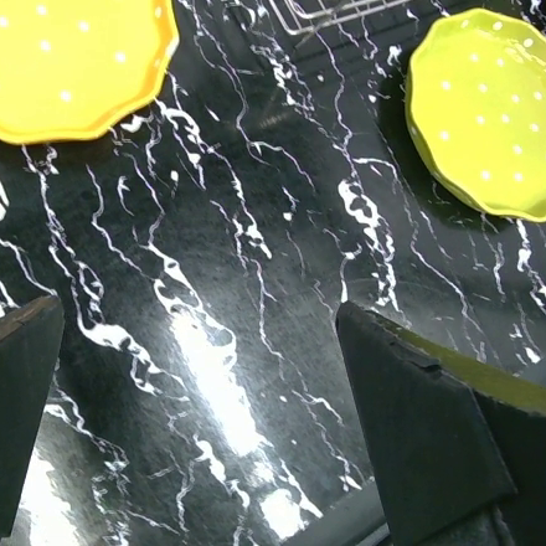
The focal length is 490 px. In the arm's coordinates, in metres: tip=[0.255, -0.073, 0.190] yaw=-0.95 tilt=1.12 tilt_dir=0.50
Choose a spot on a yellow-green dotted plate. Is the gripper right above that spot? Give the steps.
Yellow-green dotted plate: at (500, 114)
Where the gripper would land: (138, 345)
Gap right in the picture: about 0.310 m
Gap up in the picture: about 0.207 m
Picture right, in the arm's axes = (cos(yaw), sin(yaw)) = (cos(-0.95), sin(-0.95)) = (0.582, -0.813)
Picture up, in the arm's axes = (-sin(yaw), cos(yaw)) = (0.813, 0.582)
Move = gap right * picture right + gap up * picture up = 0.310 * (0.582, -0.813) + 0.207 * (0.813, 0.582) = (0.349, -0.132) m
Target = tip + move = (0.255, -0.073) + (0.349, -0.132) = (0.604, -0.205) m
Length of the move = sqrt(0.349^2 + (-0.132)^2) = 0.373 m
Lined up (within 0.02 m)? 0.373 >= 0.02, so no
